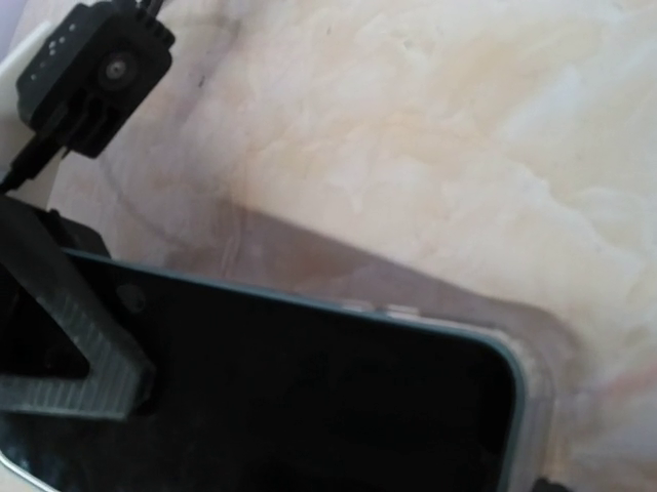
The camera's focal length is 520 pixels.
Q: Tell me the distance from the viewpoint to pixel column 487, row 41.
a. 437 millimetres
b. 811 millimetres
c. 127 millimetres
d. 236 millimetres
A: c. 127 millimetres
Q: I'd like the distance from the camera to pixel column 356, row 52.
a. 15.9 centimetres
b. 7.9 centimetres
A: a. 15.9 centimetres
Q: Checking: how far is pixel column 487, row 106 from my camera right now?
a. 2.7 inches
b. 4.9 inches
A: b. 4.9 inches
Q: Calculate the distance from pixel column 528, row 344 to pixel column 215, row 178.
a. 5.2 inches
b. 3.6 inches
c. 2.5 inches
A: a. 5.2 inches
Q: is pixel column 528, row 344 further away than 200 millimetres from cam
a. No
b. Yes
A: a. No
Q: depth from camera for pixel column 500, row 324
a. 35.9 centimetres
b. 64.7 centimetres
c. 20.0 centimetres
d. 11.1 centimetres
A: d. 11.1 centimetres
